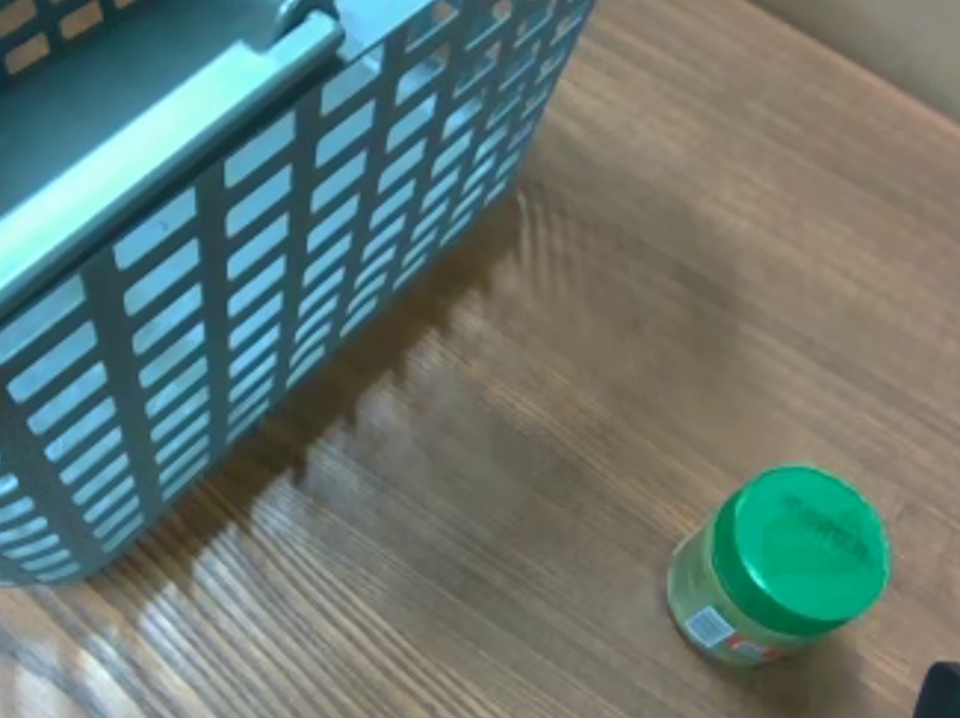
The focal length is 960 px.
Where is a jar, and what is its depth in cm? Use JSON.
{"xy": [781, 568], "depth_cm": 37.5}
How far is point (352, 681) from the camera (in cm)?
41.6
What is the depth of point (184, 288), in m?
0.268
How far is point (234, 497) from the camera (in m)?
0.449
